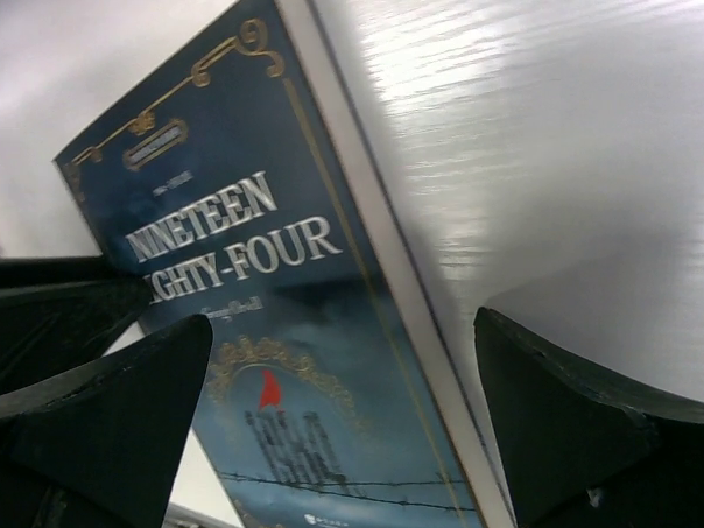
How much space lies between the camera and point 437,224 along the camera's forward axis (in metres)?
0.144

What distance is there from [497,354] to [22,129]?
0.256 m

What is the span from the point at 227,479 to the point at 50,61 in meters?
0.216

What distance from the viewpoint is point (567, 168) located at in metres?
0.120

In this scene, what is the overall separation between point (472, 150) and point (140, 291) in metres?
0.149

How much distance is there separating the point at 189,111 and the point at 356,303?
8.2 cm

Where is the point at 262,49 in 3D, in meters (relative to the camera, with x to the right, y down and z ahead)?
(-0.025, -0.060, 0.127)

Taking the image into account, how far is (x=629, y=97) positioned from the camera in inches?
4.24

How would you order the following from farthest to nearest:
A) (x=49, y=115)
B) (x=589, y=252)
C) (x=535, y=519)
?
1. (x=49, y=115)
2. (x=589, y=252)
3. (x=535, y=519)

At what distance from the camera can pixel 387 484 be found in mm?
169

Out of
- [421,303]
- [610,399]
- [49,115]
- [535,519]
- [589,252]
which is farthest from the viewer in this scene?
[49,115]

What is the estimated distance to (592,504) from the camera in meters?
0.075

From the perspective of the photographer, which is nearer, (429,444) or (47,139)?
(429,444)

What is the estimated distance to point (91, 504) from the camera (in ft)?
0.273

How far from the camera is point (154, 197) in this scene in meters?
0.175

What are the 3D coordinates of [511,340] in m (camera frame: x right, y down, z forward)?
(0.040, 0.019, 0.114)

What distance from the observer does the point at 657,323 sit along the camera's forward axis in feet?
0.404

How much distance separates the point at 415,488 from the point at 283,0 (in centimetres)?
16.1

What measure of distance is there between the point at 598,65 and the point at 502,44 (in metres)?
0.024

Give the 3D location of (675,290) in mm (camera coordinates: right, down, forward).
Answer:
(85, 7, 118)

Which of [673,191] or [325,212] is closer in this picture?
[673,191]

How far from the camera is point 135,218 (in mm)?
187

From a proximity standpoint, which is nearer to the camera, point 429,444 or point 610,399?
point 610,399
